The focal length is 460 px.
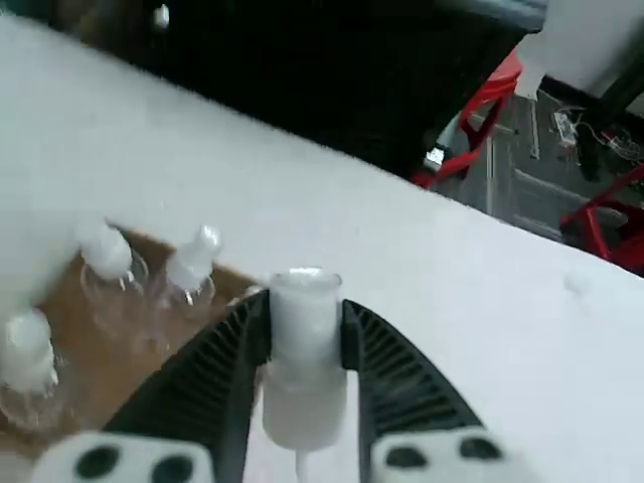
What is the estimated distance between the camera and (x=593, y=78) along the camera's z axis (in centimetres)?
207.2

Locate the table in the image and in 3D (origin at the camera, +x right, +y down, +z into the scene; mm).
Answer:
(483, 332), at (166, 95, 452)

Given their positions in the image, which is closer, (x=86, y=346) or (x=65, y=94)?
(x=86, y=346)

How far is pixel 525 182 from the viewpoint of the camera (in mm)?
1816

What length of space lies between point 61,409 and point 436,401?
319 mm

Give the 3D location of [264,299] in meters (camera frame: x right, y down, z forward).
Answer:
(-0.015, 0.018, 0.131)

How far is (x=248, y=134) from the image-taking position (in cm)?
52.5

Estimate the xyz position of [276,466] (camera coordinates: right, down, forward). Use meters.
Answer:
(-0.029, 0.171, 0.341)

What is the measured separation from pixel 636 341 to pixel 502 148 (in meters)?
1.541

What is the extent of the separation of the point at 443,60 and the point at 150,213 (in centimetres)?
36.8

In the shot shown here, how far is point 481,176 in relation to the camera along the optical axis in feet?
5.785

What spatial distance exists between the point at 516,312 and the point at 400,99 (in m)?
0.298

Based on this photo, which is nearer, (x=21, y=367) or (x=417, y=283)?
(x=21, y=367)

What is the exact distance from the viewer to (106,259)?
0.286m

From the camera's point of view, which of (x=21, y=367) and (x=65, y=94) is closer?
(x=21, y=367)

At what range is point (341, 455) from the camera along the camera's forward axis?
0.354 metres

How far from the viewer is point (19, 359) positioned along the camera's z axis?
0.249 metres

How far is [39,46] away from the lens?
516mm
